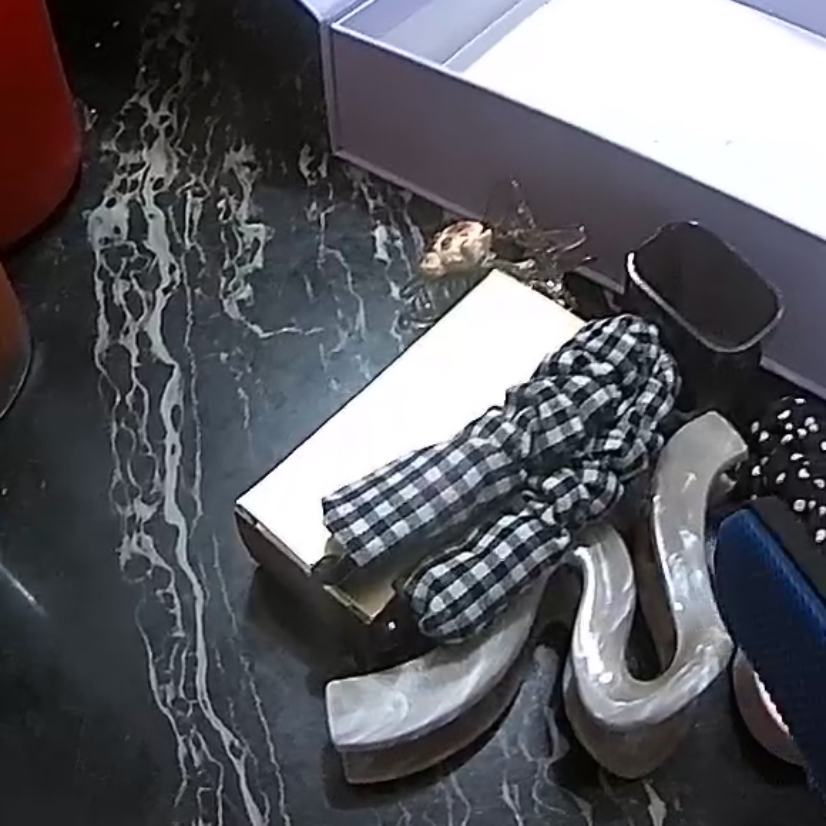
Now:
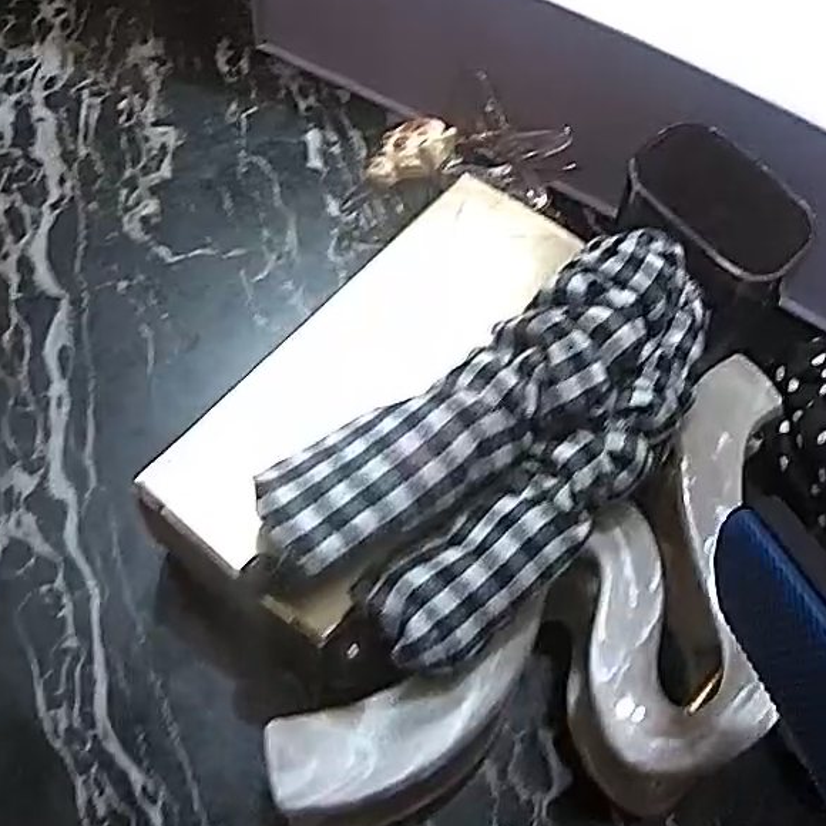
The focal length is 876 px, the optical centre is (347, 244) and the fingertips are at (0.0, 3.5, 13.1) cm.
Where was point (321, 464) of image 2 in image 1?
[370, 489]
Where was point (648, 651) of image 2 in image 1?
[619, 637]
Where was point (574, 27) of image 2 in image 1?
[589, 145]
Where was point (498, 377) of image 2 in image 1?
[501, 428]
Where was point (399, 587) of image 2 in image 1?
[425, 578]
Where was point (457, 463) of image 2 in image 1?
[468, 489]
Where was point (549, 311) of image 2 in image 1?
[544, 378]
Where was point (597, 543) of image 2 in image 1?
[582, 554]
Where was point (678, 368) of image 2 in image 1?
[647, 421]
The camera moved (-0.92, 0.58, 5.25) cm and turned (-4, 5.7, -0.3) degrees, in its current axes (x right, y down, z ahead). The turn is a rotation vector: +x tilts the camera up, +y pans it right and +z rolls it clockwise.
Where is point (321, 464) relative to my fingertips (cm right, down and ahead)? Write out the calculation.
In image 1: (370, 489)
Lens distortion: small
Without the rotation = (370, 489) rotated by (4, -5.7, 0.3) degrees = (282, 425)
Parallax in x = 282 − 321 = -39 px
Pixels from centre = 282 − 347 = -65 px
Depth = (focal length × move right − pixels from centre × move ahead) / parallax = (876 × (-0.92) − (-65) × 5.25) / (-39) = (-805.92 − (-341.25)) / (-39) = -464.67 / (-39) = 11.9 cm
Right of the camera = (x − centre x) × depth / focal length = (321 − 347) × 11.9 / 876 = -0.4 cm
Down from the camera = (y − centre y) × depth / focal length = (464 − 244) × 11.9 / 876 = 3.0 cm
Offset = (right, down, depth) − fingertips = (-0.4, 3.0, 11.9) − (0.0, 3.5, 13.1) = (-0.4, -0.5, -1.2) cm
Would closing now pinch that exact spot? yes
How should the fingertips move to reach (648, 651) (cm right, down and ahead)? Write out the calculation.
In image 1: (619, 637)
Lens distortion: large, but it has little effect on this depth
Without the rotation = (619, 637) rotated by (4, -5.7, 0.3) degrees = (518, 558)
Parallax in x = 518 − 648 = -130 px
Pixels from centre = 518 − 347 = 171 px
Depth = (focal length × move right − pixels from centre × move ahead) / parallax = (876 × (-0.92) − 171 × 5.25) / (-130) = (-805.92 − 897.75) / (-130) = -1703.67 / (-130) = 13.1 cm
Right of the camera ≈ 5.1 cm
Down from the camera ≈ 6.9 cm
Offset = (right, down, depth) − fingertips = (5.1, 6.9, 13.1) − (0.0, 3.5, 13.1) = (5.1, 3.4, 0.0) cm
Would closing now pinch that exact spot? no
